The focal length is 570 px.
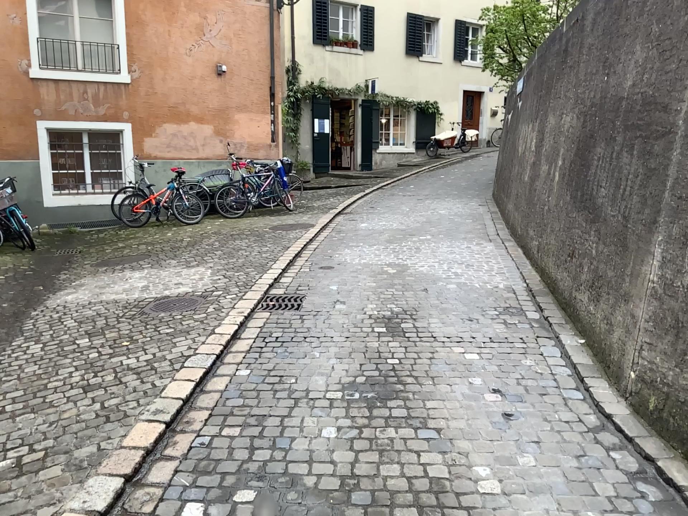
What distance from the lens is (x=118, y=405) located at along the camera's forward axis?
308 centimetres

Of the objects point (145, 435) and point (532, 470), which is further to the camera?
point (145, 435)

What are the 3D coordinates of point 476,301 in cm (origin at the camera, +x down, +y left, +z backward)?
(36, -117, -486)

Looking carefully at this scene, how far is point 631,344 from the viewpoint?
3.09 metres

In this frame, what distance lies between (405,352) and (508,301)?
1459mm

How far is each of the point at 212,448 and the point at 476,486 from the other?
121 centimetres

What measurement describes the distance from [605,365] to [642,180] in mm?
1105

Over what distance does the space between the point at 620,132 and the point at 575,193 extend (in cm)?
100

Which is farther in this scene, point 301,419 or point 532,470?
point 301,419

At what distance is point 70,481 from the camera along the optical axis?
94.8 inches

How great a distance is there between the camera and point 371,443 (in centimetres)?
272

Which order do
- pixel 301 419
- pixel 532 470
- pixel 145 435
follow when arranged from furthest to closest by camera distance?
1. pixel 301 419
2. pixel 145 435
3. pixel 532 470

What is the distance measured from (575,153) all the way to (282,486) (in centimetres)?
374

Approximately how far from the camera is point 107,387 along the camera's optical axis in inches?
132

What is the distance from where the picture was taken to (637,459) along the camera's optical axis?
2.57 metres

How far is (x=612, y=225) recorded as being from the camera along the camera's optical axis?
3.59m

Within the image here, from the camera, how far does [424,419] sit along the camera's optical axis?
2934 millimetres

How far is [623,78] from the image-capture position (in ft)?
12.3

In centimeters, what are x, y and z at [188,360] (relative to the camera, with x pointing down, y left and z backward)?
(66, 97, -369)

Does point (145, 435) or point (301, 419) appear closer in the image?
point (145, 435)

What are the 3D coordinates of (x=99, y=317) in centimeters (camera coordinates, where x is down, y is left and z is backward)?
(50, 202, -483)

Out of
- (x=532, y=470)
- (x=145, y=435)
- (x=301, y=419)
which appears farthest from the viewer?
(x=301, y=419)

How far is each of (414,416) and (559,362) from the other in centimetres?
117
